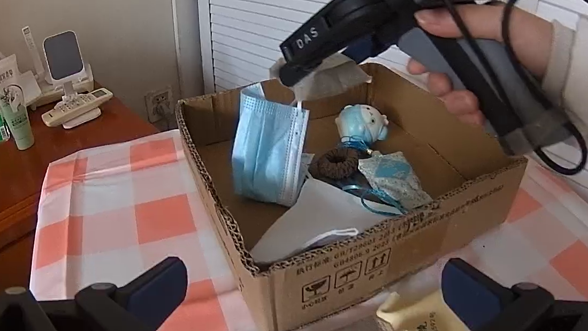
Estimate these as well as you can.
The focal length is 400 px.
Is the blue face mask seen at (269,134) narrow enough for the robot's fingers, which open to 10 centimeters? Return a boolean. True
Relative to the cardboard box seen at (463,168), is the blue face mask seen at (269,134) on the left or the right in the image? Left.
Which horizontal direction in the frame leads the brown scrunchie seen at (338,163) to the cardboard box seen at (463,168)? Right.
